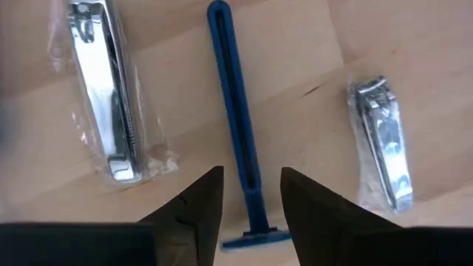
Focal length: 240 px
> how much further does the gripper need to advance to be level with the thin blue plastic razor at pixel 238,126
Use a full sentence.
The fingertips would draw level with the thin blue plastic razor at pixel 238,126 after a forward move of 0.4 in.
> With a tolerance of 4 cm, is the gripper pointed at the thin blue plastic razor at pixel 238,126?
yep
